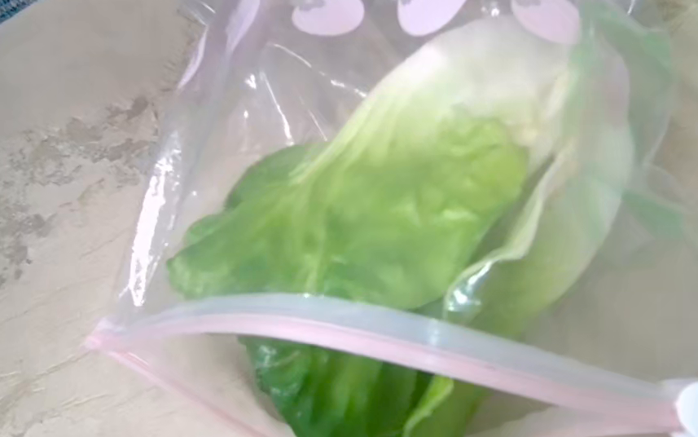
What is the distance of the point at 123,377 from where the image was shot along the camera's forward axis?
0.265 metres

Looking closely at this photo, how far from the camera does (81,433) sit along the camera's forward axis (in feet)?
0.837

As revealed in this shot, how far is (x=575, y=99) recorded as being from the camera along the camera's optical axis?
17.0 centimetres

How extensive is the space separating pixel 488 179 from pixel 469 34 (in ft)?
0.167

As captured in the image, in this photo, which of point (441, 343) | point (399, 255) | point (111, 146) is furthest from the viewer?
point (111, 146)

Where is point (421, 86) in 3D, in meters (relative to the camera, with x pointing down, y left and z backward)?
(-0.037, -0.023, -0.171)

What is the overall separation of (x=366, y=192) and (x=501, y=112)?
0.047 meters

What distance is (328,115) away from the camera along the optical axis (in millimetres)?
183

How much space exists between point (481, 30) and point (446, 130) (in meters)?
0.038

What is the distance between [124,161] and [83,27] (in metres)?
0.174

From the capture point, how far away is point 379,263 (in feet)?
0.467

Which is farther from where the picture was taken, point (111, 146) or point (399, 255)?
point (111, 146)

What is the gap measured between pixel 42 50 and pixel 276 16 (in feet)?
1.154

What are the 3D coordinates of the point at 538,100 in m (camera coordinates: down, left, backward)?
(-0.033, -0.058, -0.168)

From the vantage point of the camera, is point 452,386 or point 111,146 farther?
point 111,146

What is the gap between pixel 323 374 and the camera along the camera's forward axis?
0.462 feet

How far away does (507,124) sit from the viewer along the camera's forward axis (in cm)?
16.3

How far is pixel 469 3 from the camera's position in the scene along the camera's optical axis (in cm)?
18.6

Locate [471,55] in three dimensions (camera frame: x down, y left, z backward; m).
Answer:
(-0.047, -0.039, -0.174)

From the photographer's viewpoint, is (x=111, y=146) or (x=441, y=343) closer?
(x=441, y=343)

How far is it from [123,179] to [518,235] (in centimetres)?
27.5

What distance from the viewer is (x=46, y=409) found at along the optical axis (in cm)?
26.8

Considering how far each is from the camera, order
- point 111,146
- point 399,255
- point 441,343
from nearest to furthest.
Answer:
point 441,343 < point 399,255 < point 111,146
